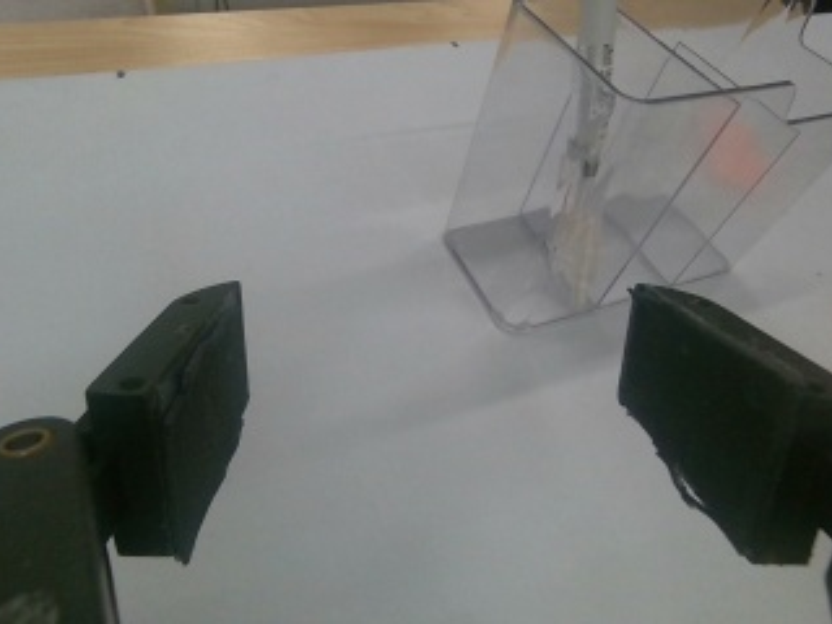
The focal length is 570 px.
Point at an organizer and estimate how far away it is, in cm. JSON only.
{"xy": [739, 110], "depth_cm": 16.0}
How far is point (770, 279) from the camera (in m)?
0.26
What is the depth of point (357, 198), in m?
0.26
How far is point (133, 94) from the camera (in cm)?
28.2
